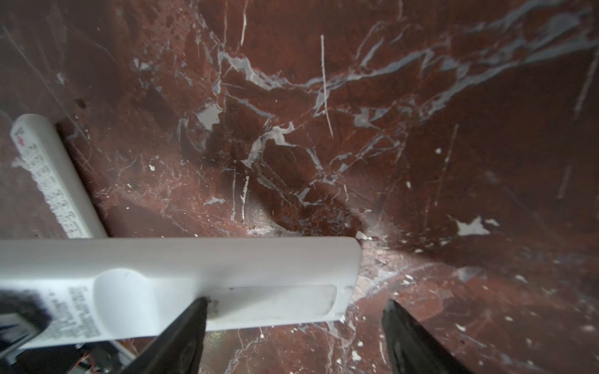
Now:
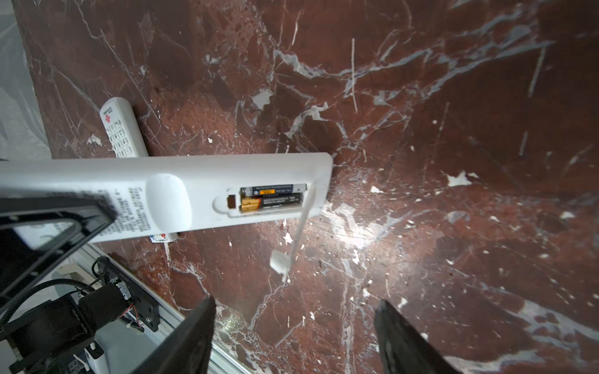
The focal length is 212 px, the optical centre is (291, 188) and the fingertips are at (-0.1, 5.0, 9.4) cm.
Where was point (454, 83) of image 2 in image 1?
[465, 98]
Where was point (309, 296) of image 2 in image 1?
[288, 355]
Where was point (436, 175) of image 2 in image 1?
[442, 221]
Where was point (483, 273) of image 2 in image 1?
[505, 344]
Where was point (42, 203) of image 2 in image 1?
out of view
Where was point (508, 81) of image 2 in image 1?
[544, 95]
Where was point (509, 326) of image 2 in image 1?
out of view
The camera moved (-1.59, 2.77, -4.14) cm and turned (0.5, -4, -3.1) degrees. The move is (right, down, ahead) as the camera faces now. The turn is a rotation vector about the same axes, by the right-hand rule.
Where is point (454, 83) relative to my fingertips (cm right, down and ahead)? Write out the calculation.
Same point in image 1: (465, 98)
Lens distortion: small
Without the rotation = (465, 98) rotated by (-0.5, 4, 3.1) degrees = (496, 105)
Parallax in x = 496 − 454 = 42 px
Pixels from centre = 496 − 291 = 205 px
Depth = (focal length × move right − pixels from centre × move ahead) ÷ parallax = (212 × (-1.59) − 205 × (-4.14)) ÷ 42 = (-337.08 − (-848.7)) ÷ 42 = 511.62 ÷ 42 = 12.2 cm
Right of the camera ≈ 9.4 cm
Down from the camera ≈ -5.7 cm
From the fingertips = (right, down, depth) − fingertips = (9.4, -5.7, 12.2) − (-0.1, 5.0, 9.4) = (9.5, -10.7, 2.8) cm
Between the fingers? no
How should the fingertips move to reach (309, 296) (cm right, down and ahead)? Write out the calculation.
Same point in image 1: (288, 355)
Lens distortion: small
Without the rotation = (288, 355) rotated by (-0.5, 4, 3.1) degrees = (294, 358)
Parallax in y = 358 − 296 = 62 px
Pixels from centre = 358 − 188 = 170 px
Depth = (focal length × move down − pixels from centre × move ahead) ÷ parallax = (212 × 2.77 − 170 × (-4.14)) ÷ 62 = (587.24 − (-703.8)) ÷ 62 = 1291.04 ÷ 62 = 20.8 cm
Right of the camera ≈ 1.8 cm
Down from the camera ≈ 10.0 cm
From the fingertips = (right, down, depth) − fingertips = (1.8, 10.0, 20.8) − (-0.1, 5.0, 9.4) = (1.9, 5.0, 11.4) cm
Between the fingers? no
